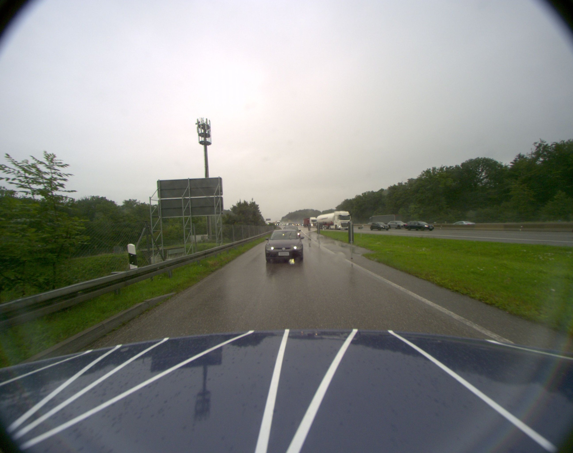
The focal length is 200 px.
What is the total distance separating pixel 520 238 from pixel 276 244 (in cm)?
1885

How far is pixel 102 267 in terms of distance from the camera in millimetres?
4418

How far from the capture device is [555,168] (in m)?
66.1

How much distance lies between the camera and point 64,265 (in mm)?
3698

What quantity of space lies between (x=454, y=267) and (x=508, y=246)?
686cm

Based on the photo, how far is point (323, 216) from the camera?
5027 centimetres

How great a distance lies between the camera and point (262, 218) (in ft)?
129

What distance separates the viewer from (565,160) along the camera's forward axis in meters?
62.8

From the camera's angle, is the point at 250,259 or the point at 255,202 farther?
the point at 255,202

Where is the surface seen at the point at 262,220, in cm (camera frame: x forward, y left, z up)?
(3829, 475, 153)

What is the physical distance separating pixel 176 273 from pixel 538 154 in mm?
104874

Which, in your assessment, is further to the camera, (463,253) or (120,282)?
(463,253)

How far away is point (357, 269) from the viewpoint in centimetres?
749

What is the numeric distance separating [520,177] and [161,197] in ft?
349

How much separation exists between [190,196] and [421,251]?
49.4 ft

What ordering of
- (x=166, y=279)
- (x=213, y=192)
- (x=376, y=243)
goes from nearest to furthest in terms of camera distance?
(x=166, y=279), (x=213, y=192), (x=376, y=243)

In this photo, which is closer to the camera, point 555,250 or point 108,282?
point 108,282

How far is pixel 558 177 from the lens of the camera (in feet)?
213

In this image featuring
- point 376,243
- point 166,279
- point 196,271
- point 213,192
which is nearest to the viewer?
point 166,279

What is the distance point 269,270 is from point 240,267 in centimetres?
165

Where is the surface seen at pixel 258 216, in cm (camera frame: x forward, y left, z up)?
(3796, 555, 228)

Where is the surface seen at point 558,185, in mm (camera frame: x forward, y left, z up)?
(64977, -87387, 13824)

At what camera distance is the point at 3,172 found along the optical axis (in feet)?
9.98
